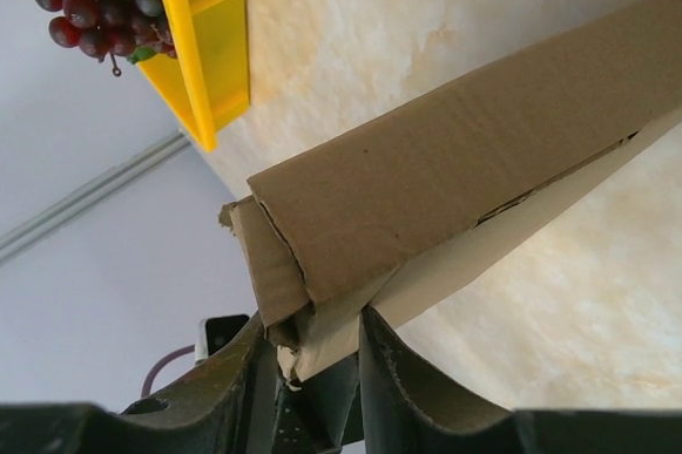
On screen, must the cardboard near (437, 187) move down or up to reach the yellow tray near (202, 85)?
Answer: up
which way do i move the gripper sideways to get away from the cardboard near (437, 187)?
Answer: left
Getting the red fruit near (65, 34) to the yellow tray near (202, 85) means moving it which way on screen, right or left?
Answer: right
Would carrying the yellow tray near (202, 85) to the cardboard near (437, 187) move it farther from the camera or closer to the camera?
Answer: closer
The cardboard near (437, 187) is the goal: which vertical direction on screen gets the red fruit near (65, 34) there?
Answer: down
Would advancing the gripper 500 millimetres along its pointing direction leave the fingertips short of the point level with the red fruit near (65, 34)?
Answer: no
